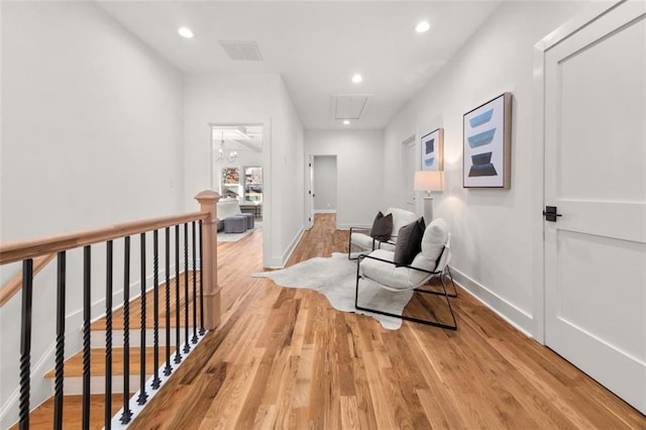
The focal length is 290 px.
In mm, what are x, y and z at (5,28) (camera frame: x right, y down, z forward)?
(-2006, -1177, 1825)

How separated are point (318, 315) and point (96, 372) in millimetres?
1776

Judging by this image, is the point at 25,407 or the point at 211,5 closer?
the point at 25,407

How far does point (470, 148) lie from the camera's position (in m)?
2.94

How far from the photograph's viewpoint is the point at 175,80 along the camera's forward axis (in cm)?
380

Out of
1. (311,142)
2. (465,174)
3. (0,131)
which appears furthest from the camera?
(311,142)

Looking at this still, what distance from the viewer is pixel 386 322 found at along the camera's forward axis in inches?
93.7

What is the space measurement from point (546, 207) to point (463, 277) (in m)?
1.41

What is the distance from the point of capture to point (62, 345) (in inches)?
43.1

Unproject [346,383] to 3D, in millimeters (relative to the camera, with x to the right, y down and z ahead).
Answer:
(136, 966, 1659)

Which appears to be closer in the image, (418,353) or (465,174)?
(418,353)

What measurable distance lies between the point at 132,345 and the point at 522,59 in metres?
4.02

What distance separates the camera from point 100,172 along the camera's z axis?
260cm

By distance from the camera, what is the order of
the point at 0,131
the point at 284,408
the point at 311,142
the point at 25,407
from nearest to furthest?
the point at 25,407
the point at 284,408
the point at 0,131
the point at 311,142

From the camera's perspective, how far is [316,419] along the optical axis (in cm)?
140

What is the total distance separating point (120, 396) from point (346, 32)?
372 cm

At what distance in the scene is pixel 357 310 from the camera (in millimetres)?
2600

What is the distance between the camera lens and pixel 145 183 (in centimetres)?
324

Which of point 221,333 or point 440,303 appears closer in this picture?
point 221,333

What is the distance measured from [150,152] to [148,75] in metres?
0.87

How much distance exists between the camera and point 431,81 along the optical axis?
414cm

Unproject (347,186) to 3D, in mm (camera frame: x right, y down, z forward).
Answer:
(665, -774, 7770)

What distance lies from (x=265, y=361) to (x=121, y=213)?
7.02 ft
